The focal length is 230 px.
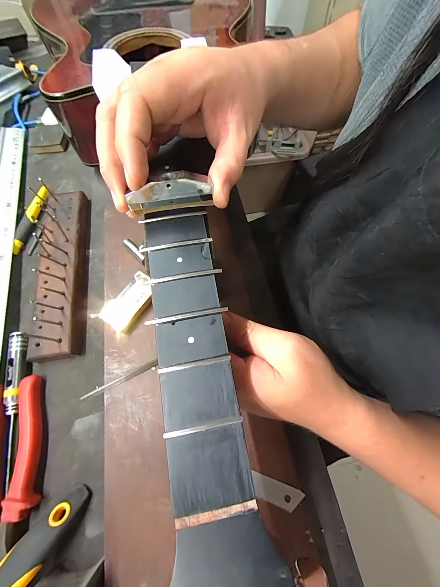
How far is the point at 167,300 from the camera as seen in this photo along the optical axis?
0.518ft

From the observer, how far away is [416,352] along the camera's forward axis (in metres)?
0.186

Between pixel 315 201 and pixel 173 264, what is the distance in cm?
18.0

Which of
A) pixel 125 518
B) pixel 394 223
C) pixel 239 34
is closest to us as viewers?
pixel 394 223

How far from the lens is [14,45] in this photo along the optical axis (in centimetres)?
52.4

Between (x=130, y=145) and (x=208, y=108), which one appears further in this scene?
(x=208, y=108)

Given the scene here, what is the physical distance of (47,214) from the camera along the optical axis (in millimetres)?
322

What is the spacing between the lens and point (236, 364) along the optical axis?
0.544ft

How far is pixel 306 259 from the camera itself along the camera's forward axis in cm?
28.9

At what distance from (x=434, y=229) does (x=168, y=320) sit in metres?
0.165

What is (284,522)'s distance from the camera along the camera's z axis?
18.9cm

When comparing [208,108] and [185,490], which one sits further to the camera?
[208,108]

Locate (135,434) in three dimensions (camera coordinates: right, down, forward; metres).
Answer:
(-0.083, 0.138, 0.221)

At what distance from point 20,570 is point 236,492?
21.2cm

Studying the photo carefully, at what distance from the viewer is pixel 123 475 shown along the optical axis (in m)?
0.210

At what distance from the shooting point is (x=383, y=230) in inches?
5.84

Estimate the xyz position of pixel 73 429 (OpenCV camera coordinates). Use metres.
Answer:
(-0.157, 0.146, 0.243)

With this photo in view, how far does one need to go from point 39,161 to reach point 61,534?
527mm

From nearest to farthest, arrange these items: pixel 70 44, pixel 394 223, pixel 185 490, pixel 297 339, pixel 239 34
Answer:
pixel 185 490 → pixel 394 223 → pixel 297 339 → pixel 70 44 → pixel 239 34

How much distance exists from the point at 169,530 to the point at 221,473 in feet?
0.440

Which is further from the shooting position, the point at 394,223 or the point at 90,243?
the point at 90,243

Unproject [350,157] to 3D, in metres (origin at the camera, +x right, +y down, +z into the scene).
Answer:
(0.120, -0.125, 0.208)

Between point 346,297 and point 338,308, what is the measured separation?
0.062 feet
